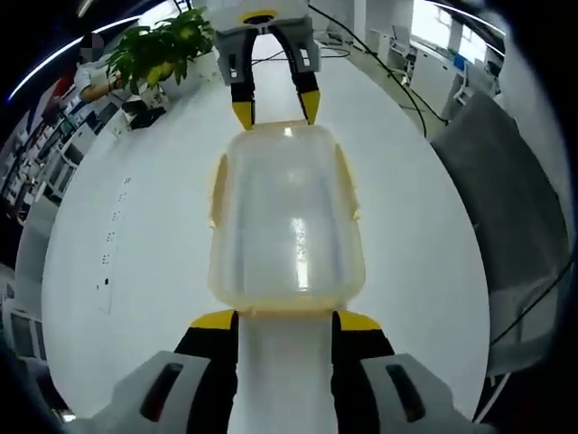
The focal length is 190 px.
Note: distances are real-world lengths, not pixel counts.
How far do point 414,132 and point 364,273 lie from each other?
30.3cm

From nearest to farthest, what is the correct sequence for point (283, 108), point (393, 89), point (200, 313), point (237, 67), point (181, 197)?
point (237, 67) → point (200, 313) → point (181, 197) → point (283, 108) → point (393, 89)

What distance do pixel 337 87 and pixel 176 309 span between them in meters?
0.53

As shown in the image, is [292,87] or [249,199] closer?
[249,199]

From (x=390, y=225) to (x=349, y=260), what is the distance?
0.230ft

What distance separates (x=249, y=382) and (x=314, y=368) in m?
0.07

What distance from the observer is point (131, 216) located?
0.25 m

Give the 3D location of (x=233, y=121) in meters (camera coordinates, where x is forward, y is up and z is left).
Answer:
(0.320, 0.195, 0.101)

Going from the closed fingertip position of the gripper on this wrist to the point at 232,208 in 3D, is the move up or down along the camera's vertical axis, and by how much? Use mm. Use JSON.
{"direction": "up", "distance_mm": 69}

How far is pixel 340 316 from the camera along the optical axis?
0.318 feet

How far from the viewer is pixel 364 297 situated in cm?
17.4

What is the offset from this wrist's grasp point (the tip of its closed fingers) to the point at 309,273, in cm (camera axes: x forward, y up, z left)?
(6.5, 0.0, -2.6)

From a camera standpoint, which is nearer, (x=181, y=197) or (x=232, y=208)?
(x=232, y=208)

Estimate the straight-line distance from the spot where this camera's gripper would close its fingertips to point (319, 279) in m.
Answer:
0.07

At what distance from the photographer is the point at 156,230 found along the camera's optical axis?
230mm

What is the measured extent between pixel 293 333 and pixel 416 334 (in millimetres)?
139

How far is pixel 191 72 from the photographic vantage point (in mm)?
377

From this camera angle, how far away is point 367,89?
36.1 cm

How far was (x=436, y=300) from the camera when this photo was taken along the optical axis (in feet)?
0.52

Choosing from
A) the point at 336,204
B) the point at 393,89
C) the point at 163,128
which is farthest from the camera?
the point at 393,89

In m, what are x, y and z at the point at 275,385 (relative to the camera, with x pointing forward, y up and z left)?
(0.141, -0.163, 0.011)

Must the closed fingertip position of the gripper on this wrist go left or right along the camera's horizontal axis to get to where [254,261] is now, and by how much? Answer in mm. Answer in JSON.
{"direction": "left", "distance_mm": 31}

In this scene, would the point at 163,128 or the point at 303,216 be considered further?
the point at 163,128

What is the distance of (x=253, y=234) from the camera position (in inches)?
8.35

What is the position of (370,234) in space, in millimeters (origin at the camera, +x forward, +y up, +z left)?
(203, -13, -97)

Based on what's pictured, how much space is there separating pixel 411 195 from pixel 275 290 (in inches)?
8.43

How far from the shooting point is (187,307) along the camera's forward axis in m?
0.18
